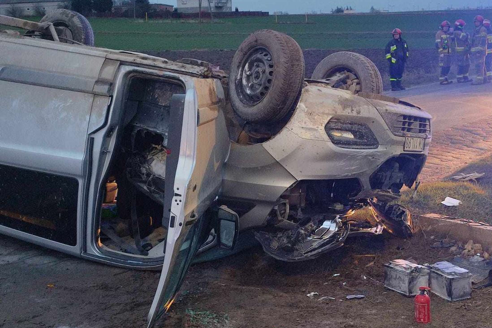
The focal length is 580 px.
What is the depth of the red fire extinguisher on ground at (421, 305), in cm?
372.1
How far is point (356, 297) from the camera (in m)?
4.21
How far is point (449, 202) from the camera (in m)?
6.28
